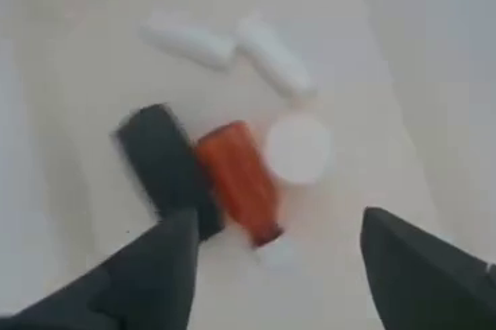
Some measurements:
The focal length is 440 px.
**Using the camera's axis convention (x right, y up, z backward), give the vector in mm that goes from the gripper's fingertips to the red tube.**
(-7, -3, -181)

**Using camera axes x right, y up, z backward, what displacement in mm would take the gripper's fingertips to the white-capped vial?**
(28, 21, -164)

